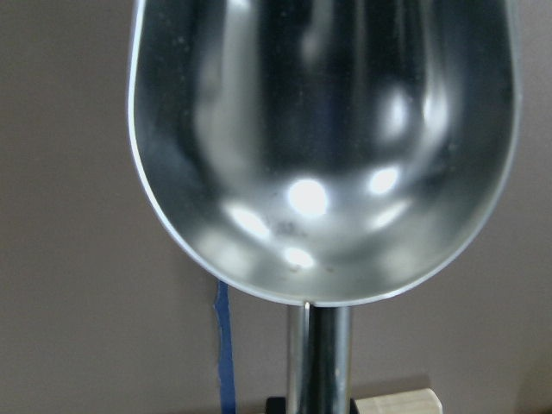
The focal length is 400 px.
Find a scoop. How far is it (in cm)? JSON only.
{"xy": [323, 142], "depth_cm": 12.8}
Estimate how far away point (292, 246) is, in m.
0.117
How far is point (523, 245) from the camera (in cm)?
25.4
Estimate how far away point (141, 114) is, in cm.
11.3
